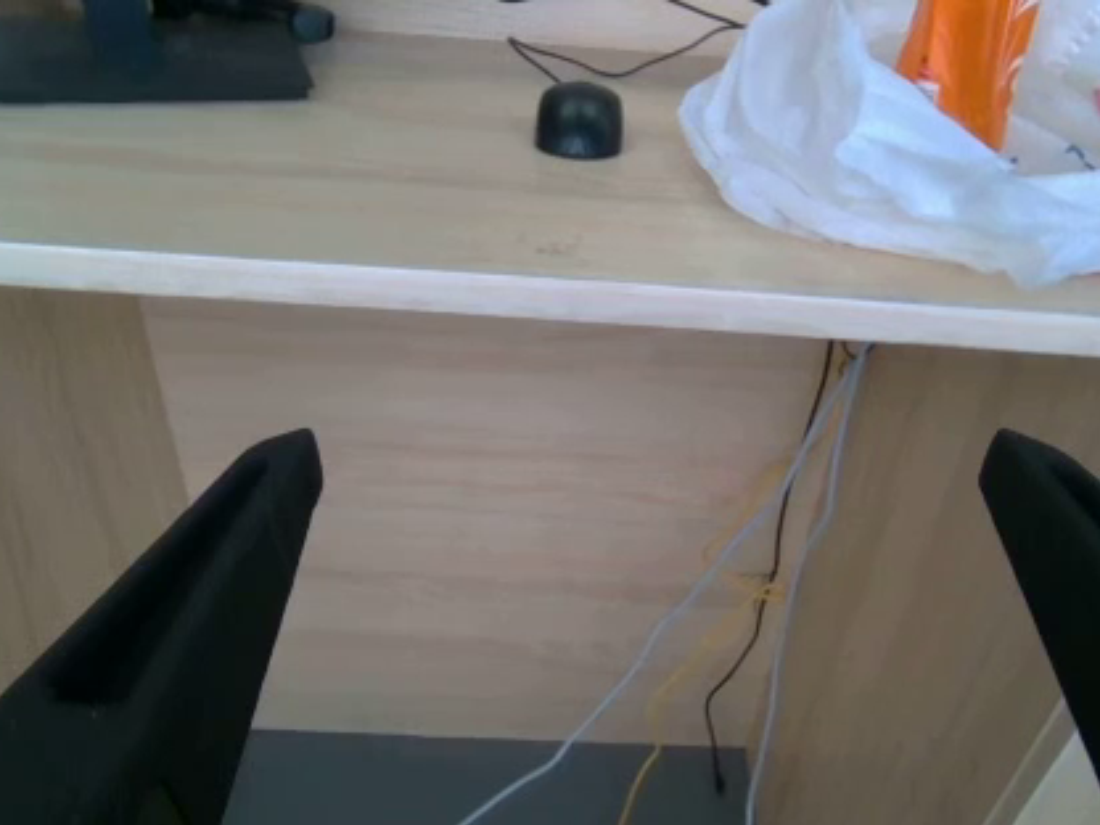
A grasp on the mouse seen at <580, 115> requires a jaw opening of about 4.9 cm.
